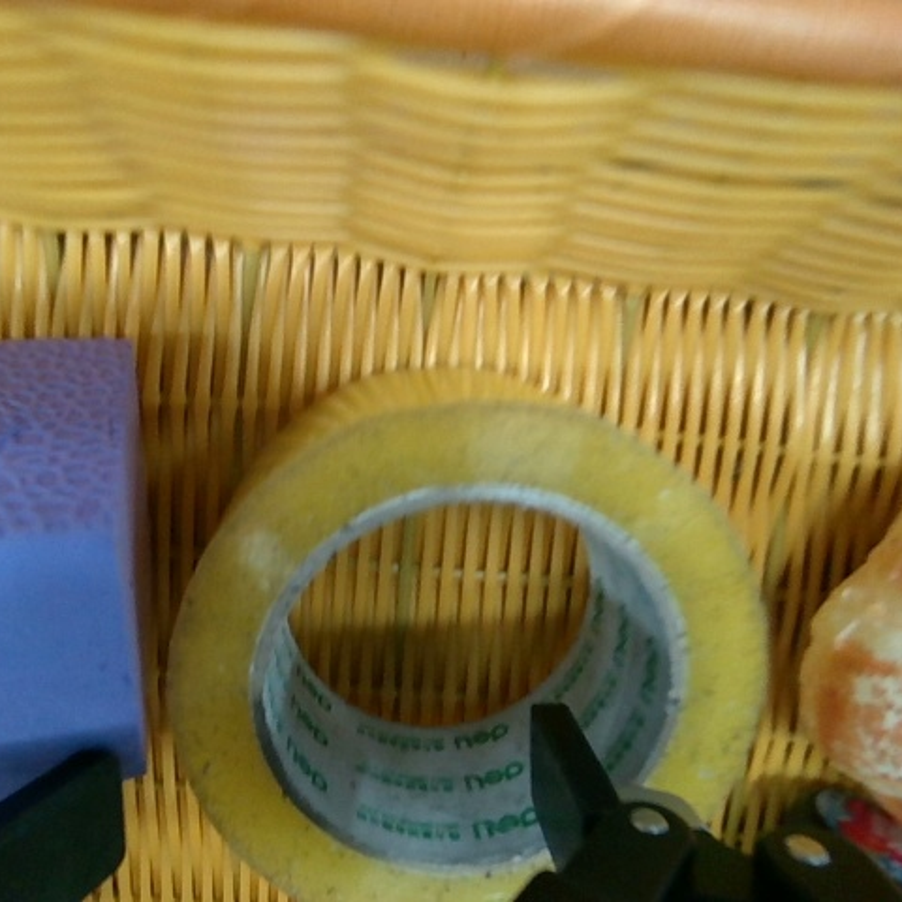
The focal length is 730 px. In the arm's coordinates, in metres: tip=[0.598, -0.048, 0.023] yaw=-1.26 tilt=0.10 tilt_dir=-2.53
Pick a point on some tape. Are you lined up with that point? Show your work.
Tape: pixel (354, 807)
Where the gripper would land: (324, 715)
Offset right in the image ≈ 0.006 m
Offset up in the image ≈ -0.014 m
Image right, in the arm's axes = (cos(yaw), sin(yaw)) = (cos(-1.26), sin(-1.26)) = (0.306, -0.952)
Image up, in the arm's axes = (-sin(yaw), cos(yaw)) = (0.952, 0.306)
Move = offset right · image right + offset up · image up = 0.006 · (0.306, -0.952) + (-0.014) · (0.952, 0.306) = (-0.011, -0.010) m
Goal = tip + move = (0.598, -0.048) + (-0.011, -0.010) = (0.587, -0.058) m
Distance to move = √((-0.011)² + (-0.010)²) = 0.015 m
Lined up (within 0.02 m)? 0.015 < 0.02, so yes
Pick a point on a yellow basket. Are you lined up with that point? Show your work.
Yellow basket: pixel (699, 233)
Where the gripper would land: (324, 715)
Offset right in the image ≈ 0.075 m
Offset up in the image ≈ 0.104 m
Image right, in the arm's axes = (cos(yaw), sin(yaw)) = (cos(-1.26), sin(-1.26)) = (0.306, -0.952)
Image up, in the arm's axes = (-sin(yaw), cos(yaw)) = (0.952, 0.306)
Move = offset right · image right + offset up · image up = 0.075 · (0.306, -0.952) + 0.104 · (0.952, 0.306) = (0.122, -0.040) m
Goal = tip + move = (0.598, -0.048) + (0.122, -0.040) = (0.720, -0.088) m
Distance to move = √(0.122² + (-0.040)²) = 0.128 m
Lined up (within 0.02 m)? 0.128 ≥ 0.02, so no
